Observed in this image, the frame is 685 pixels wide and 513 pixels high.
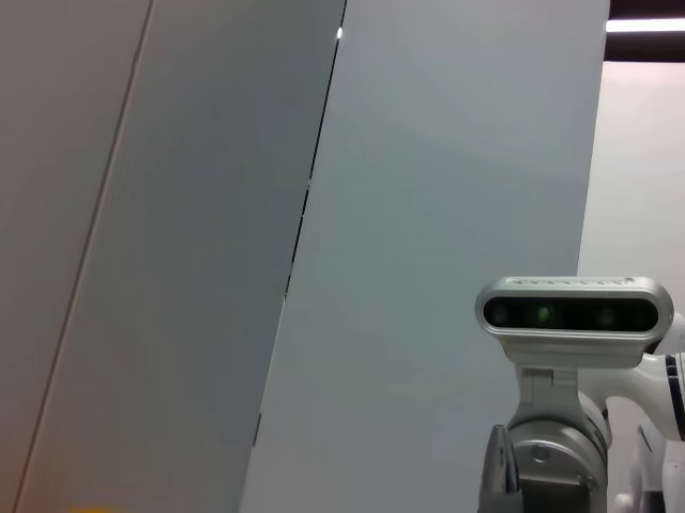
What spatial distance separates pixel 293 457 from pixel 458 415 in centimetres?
22.8

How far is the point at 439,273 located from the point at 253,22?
1.346 feet

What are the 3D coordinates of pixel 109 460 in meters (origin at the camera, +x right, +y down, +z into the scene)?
(-0.208, 0.186, 0.607)

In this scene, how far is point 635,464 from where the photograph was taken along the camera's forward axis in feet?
6.535

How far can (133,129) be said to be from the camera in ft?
1.914

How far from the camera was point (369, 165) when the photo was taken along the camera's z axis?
3.137 feet

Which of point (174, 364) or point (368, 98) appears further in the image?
point (368, 98)

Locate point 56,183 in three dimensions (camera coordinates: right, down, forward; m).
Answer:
(-0.215, -0.059, 0.507)

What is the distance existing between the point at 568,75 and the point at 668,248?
1.808 metres

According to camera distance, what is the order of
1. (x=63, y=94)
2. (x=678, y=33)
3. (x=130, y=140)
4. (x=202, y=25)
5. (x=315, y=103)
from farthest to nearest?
1. (x=678, y=33)
2. (x=315, y=103)
3. (x=202, y=25)
4. (x=130, y=140)
5. (x=63, y=94)

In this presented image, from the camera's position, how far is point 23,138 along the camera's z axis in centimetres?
47.4

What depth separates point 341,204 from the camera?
949 millimetres

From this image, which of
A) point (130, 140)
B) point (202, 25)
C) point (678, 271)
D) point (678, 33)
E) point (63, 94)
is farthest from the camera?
point (678, 33)

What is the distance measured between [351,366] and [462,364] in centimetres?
15.1

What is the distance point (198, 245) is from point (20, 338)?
237 millimetres

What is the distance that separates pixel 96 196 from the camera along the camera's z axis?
551 mm

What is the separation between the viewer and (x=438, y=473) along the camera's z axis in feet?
2.823

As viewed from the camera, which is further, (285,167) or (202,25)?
(285,167)

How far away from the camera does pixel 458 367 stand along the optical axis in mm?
886

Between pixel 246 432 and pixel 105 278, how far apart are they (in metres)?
0.369

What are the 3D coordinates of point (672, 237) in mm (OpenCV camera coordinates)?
(1281, -81, 2498)

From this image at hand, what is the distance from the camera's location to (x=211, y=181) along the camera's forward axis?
70.9 cm

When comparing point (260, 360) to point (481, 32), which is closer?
point (260, 360)
